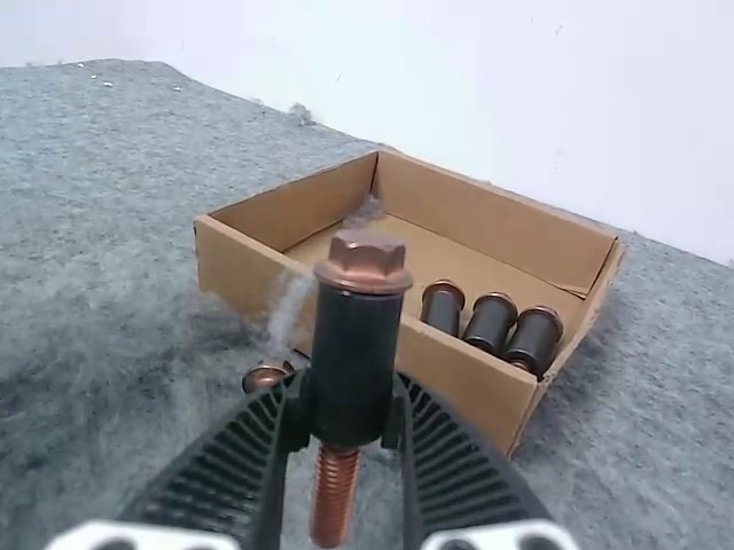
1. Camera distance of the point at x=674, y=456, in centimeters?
19.6 cm.
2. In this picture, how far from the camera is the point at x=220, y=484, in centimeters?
8.3 cm.
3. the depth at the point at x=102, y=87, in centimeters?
52.0 cm.
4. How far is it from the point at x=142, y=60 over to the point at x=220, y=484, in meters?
0.676 m.
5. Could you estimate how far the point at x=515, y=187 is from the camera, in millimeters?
433 mm.
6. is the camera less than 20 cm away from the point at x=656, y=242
No.
